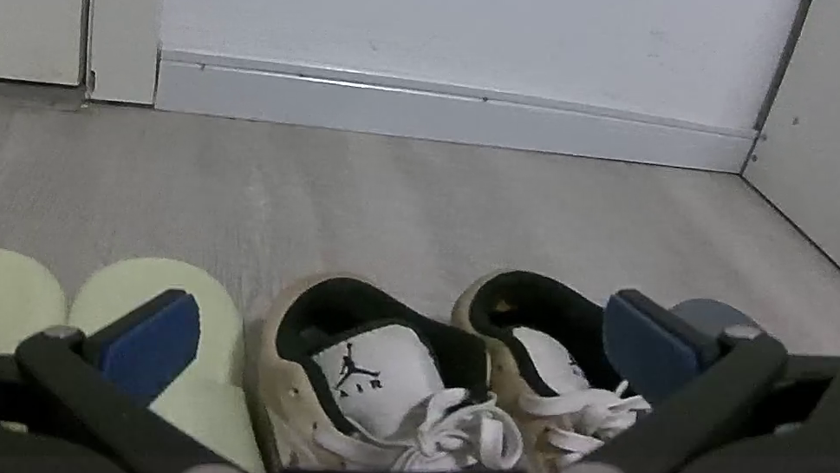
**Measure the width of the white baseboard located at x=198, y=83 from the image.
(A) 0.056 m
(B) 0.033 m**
(A) 0.056 m

